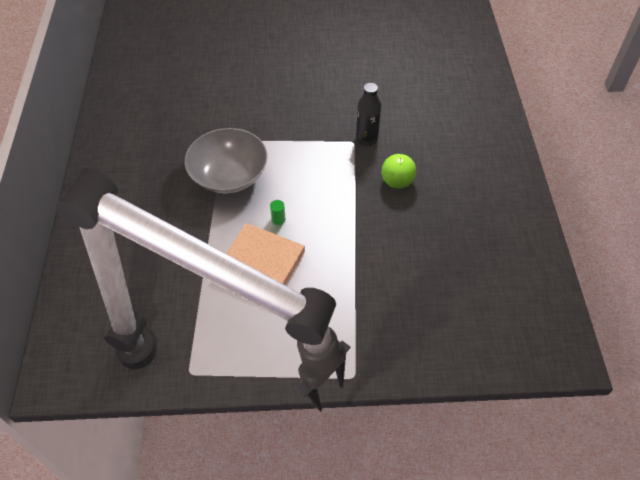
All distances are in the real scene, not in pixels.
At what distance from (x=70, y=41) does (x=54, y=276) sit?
2.001ft

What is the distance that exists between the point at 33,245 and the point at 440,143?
0.933 m

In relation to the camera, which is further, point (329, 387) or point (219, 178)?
point (219, 178)

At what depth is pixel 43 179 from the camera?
1400mm

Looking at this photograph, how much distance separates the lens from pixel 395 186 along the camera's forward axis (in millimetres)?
1462

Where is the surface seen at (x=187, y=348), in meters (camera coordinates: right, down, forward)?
(-0.255, 0.209, 1.267)

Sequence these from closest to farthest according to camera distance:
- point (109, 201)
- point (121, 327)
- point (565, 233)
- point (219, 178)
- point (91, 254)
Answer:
point (109, 201), point (91, 254), point (121, 327), point (219, 178), point (565, 233)

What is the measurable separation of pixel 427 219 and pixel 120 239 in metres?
0.667

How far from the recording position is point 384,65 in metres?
1.733

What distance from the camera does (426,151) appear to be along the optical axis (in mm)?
1557

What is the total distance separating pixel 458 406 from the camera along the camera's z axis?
2164mm

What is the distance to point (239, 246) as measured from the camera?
137.3cm

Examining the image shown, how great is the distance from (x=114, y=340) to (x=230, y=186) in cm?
47.6

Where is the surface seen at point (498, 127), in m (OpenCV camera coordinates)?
(0.435, -0.274, 1.601)

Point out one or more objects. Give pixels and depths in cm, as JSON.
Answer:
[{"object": "box", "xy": [267, 252], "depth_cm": 136.4}, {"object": "bowl", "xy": [226, 160], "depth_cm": 153.7}]

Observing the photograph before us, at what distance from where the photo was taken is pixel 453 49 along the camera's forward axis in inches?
69.64

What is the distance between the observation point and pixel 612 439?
6.884ft
